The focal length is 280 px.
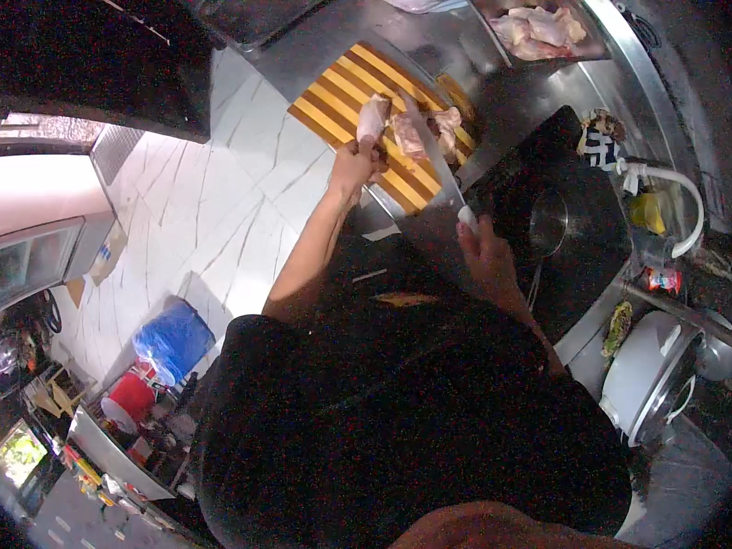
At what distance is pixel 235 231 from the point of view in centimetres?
128.4

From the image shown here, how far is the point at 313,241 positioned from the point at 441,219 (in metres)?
0.23

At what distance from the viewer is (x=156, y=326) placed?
1.12 metres

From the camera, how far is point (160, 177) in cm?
115.2

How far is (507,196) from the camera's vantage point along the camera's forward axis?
459mm

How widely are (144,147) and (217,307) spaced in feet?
3.41

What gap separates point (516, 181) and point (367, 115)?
0.988ft

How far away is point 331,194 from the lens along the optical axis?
34.4 cm

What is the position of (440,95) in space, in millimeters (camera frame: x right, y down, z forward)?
(135, -320, 420)

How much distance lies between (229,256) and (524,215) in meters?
1.31

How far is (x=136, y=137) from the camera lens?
1084mm

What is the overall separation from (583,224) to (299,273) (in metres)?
0.61

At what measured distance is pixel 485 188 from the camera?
1.502 feet

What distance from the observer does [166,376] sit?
1111 millimetres

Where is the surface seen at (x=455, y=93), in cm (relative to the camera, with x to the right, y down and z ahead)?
(16.7, -33.1, 42.2)

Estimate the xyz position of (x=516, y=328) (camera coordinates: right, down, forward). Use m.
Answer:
(0.289, 0.105, 0.481)

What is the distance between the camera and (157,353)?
105.4 cm
